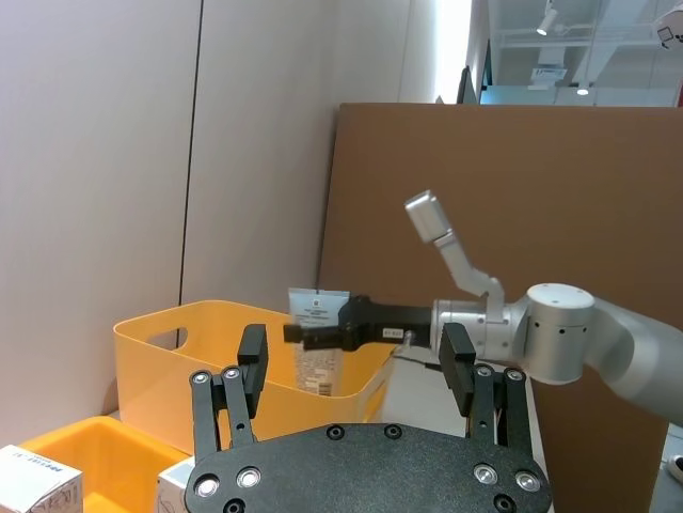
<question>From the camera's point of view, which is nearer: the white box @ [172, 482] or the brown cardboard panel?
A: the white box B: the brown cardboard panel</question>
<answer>A: the white box</answer>
